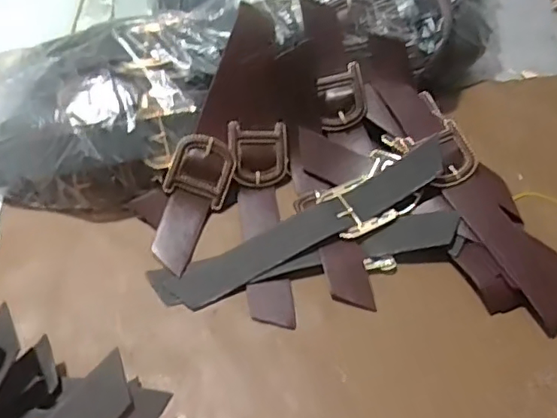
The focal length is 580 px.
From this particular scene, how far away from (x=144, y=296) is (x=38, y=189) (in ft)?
0.400

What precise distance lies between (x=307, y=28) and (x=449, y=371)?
0.929 feet

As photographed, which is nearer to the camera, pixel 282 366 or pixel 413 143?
pixel 282 366

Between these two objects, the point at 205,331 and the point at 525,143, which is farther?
the point at 525,143

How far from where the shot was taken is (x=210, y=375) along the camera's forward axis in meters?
0.377

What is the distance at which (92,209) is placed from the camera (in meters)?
0.451

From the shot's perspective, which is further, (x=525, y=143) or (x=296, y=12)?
(x=525, y=143)

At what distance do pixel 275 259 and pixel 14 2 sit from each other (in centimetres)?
44.6

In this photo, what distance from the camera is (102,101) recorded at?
0.429m

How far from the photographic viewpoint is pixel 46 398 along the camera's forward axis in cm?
34.3

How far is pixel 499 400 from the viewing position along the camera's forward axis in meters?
0.364

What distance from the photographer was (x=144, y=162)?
1.429 feet

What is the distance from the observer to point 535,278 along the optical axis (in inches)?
15.95

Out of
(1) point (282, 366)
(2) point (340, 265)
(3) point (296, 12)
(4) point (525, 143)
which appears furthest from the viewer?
(4) point (525, 143)

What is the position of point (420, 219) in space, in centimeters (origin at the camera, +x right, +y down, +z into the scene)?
(10.7, 0.8, 43.8)

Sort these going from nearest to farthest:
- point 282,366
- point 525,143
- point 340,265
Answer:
1. point 282,366
2. point 340,265
3. point 525,143

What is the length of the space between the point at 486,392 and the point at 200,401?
0.182m

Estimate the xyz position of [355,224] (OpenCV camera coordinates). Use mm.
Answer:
(58, 12, 437)

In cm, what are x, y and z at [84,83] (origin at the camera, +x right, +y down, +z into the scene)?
(-14.6, -9.5, 43.5)

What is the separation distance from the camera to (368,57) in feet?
1.588

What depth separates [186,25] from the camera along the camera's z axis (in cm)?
47.1

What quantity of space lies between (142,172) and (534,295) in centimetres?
29.6

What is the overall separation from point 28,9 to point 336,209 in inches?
16.90
